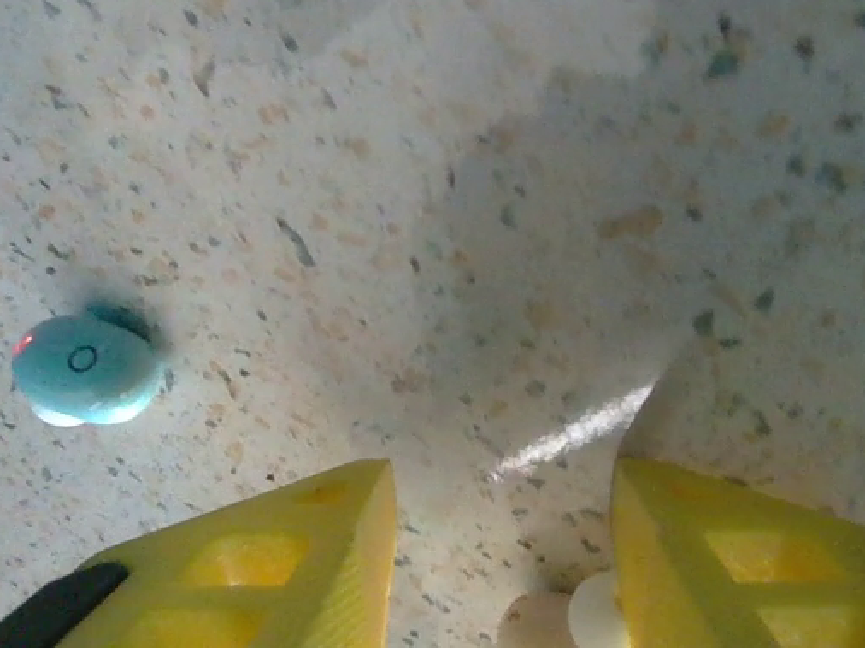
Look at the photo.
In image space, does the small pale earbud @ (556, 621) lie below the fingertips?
Yes
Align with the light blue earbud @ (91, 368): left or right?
Left
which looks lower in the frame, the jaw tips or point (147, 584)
Point (147, 584)
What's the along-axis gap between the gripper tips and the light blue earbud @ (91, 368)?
1.2cm
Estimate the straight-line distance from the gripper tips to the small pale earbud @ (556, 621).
2.4cm
